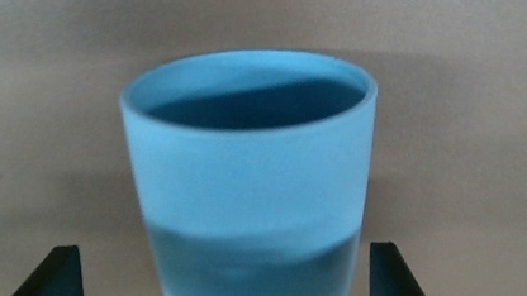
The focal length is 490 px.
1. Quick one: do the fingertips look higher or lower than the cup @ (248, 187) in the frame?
lower
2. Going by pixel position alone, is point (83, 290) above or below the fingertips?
below
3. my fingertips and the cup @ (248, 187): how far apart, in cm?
4.3cm
